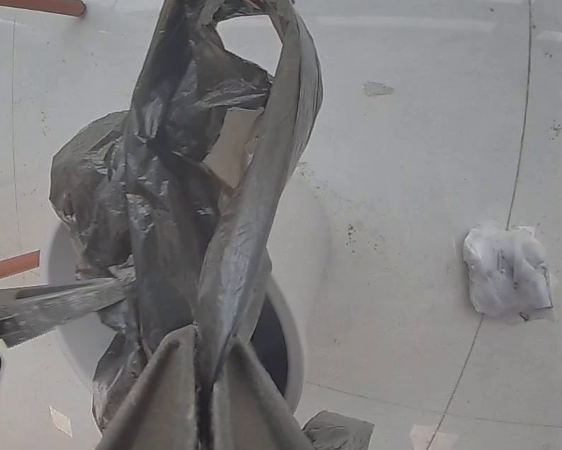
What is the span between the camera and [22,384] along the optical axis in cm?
80.6

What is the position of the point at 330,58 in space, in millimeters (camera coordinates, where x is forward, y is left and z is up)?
(387, -60, 182)

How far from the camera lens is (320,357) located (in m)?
0.504

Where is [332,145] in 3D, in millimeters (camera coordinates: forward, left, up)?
(417, -60, 89)

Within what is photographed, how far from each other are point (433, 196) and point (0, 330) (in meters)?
0.406

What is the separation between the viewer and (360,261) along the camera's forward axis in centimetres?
44.9

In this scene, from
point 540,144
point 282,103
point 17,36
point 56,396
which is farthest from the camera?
point 56,396

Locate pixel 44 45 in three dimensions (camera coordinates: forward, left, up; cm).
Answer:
(48.6, 39.6, 29.4)

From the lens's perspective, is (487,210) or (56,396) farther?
(56,396)

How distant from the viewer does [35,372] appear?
75.7 centimetres

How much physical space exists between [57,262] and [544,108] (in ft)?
1.637

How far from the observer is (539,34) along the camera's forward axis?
32.3 cm

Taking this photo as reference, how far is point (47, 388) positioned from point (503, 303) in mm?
924

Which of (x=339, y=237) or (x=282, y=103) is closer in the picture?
(x=282, y=103)

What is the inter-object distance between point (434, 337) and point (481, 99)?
0.918ft

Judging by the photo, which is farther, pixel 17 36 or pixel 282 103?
pixel 17 36

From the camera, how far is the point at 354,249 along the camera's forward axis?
44.7cm

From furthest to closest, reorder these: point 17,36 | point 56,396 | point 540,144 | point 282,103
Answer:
point 56,396, point 17,36, point 540,144, point 282,103

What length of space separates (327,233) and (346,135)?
0.386 feet

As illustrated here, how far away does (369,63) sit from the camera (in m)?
0.378

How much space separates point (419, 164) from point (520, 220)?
13.2 centimetres

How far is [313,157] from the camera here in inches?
16.80

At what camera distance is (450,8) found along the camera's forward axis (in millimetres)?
338
